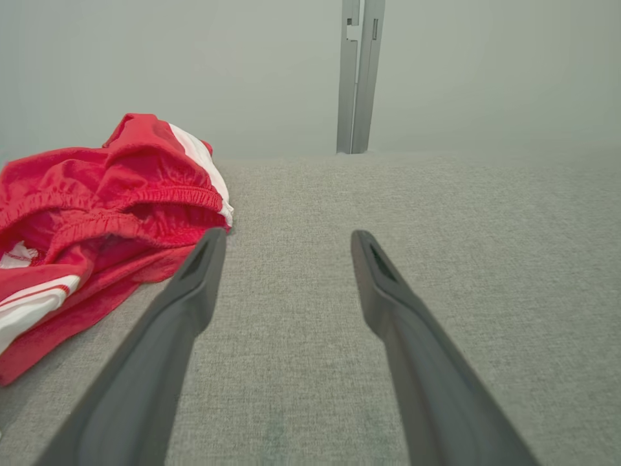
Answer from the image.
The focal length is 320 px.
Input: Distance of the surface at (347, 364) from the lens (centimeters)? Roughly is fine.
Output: Roughly 18 centimeters.
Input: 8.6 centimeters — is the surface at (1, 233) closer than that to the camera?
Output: No
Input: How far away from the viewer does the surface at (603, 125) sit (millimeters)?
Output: Somewhere near 736 millimeters.
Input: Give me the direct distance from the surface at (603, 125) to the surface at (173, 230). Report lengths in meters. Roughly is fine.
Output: Estimated: 0.94 meters.
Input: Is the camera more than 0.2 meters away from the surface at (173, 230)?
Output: Yes
